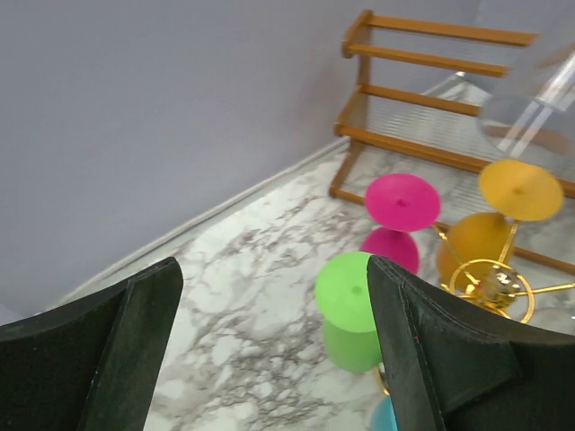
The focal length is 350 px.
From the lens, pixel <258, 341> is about 60.2 cm away.
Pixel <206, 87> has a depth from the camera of 59.0 cm.
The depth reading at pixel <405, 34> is 57.5 cm.
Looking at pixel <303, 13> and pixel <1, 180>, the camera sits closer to pixel <1, 180>.
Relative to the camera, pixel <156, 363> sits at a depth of 12.2 cm.
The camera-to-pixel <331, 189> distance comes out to 72.6 cm.
